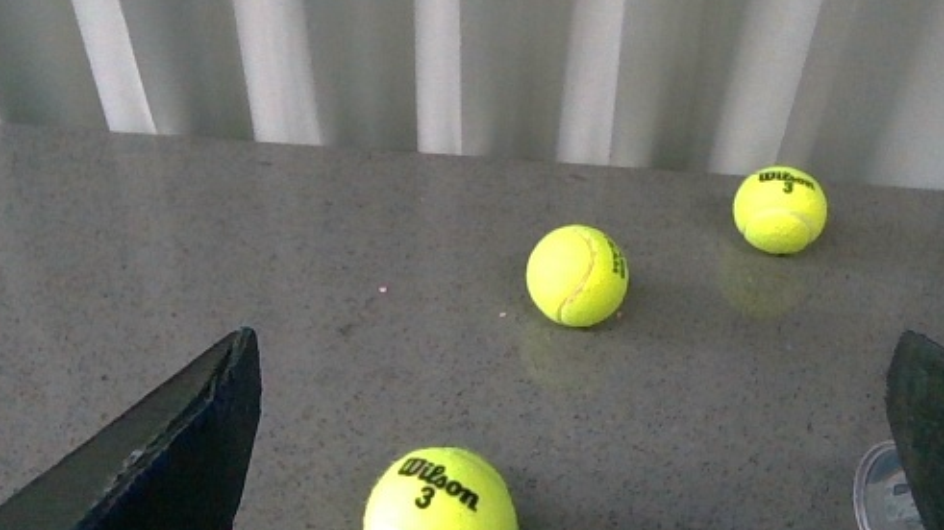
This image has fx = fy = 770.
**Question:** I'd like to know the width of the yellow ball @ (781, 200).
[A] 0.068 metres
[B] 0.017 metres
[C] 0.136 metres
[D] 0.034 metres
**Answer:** A

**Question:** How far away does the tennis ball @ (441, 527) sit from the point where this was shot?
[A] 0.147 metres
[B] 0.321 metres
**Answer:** B

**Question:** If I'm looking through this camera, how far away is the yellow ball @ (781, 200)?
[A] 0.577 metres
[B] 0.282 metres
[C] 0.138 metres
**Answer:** A

